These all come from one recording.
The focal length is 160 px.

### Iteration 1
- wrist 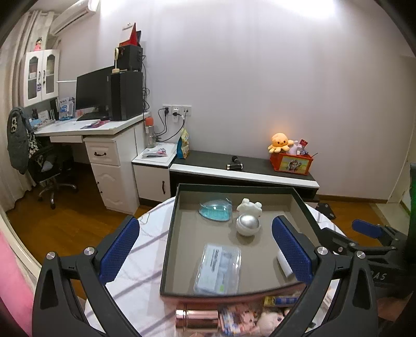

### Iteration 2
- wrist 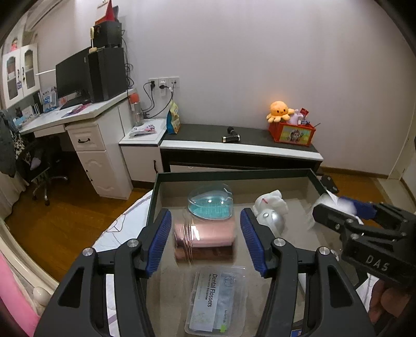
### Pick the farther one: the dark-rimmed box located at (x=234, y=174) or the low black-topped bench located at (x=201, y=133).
The low black-topped bench, it's more distant.

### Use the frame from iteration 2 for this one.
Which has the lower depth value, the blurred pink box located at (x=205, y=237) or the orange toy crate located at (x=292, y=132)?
I'd say the blurred pink box.

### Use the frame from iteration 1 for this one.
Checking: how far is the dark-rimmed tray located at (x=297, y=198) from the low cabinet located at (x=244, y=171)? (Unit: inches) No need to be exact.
Somewhere around 32 inches.

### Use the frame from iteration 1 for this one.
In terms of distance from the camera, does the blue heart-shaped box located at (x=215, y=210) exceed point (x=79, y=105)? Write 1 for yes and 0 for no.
0

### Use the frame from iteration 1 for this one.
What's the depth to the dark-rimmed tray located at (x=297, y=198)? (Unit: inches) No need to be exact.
Around 13 inches.

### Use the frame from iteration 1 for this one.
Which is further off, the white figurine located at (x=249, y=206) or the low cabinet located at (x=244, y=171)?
That would be the low cabinet.

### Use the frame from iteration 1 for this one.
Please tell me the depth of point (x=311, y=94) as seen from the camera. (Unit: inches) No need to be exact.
Depth: 41 inches.

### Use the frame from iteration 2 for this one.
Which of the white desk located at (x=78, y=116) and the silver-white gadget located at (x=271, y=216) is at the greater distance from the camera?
Probably the white desk.

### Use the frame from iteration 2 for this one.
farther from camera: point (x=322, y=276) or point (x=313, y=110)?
Point (x=313, y=110) lies farther out.

